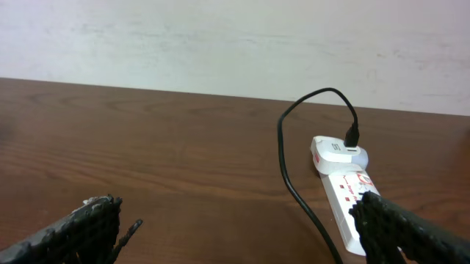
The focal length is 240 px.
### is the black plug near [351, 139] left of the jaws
No.

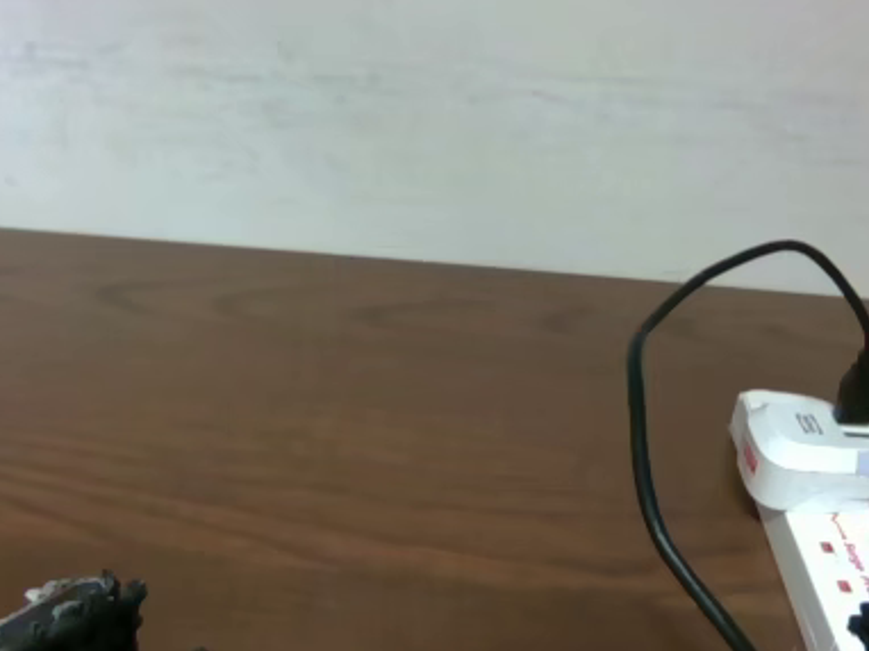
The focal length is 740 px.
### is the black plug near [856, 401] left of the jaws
No.

